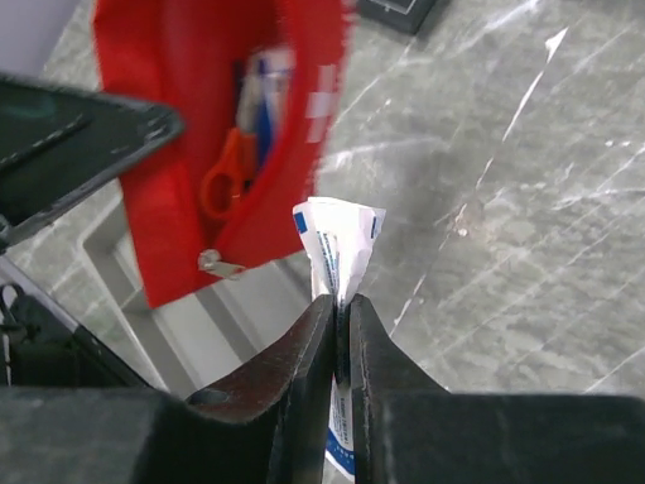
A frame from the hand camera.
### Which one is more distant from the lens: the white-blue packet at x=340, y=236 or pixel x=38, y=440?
the white-blue packet at x=340, y=236

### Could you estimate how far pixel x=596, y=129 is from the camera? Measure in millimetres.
346 millimetres

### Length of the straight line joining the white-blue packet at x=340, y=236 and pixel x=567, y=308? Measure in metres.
0.264 metres

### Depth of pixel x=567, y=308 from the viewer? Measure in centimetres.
33.4 centimetres

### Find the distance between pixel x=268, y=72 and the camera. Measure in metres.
0.245 metres

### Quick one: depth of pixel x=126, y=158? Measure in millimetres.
208 millimetres

